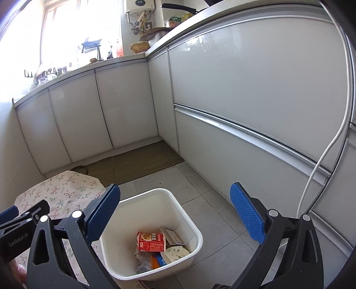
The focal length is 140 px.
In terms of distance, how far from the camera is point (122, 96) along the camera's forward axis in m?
0.90

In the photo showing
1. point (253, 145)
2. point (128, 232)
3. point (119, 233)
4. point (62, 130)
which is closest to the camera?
point (253, 145)

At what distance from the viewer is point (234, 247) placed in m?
0.39

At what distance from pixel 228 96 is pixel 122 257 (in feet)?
1.84

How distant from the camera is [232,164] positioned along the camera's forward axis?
427 mm

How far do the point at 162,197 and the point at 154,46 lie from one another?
78.2 cm

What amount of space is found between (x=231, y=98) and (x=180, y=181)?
551mm

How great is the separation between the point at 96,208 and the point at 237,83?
381 mm

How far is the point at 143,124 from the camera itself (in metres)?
1.07

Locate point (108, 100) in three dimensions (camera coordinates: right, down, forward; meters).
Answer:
(-0.481, -0.336, 0.869)

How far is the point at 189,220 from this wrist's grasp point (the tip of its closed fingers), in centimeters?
19.9

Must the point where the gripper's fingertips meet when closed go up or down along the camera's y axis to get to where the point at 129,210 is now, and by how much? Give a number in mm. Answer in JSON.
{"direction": "down", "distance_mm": 148}

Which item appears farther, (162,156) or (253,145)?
(162,156)

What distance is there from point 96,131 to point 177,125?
0.62 meters

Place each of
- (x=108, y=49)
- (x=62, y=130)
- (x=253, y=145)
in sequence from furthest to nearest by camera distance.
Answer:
(x=108, y=49), (x=62, y=130), (x=253, y=145)

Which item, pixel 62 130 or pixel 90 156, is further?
pixel 90 156

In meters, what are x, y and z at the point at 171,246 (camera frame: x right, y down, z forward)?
(-0.013, 0.333, 0.370)

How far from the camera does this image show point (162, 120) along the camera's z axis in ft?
3.20

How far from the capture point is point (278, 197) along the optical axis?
0.27 m

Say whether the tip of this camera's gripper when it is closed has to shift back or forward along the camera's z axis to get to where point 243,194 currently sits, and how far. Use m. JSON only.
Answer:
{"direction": "back", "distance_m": 0.046}

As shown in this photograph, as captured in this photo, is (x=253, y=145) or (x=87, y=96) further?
(x=87, y=96)

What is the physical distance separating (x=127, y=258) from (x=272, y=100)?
23.04 inches

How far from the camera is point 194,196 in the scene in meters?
0.65

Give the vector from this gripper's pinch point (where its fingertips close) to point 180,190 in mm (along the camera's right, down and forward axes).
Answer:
(25, 192, 580)

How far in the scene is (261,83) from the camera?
242 mm

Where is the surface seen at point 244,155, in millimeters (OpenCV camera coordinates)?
(202, 25, 366)

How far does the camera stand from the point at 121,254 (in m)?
0.29
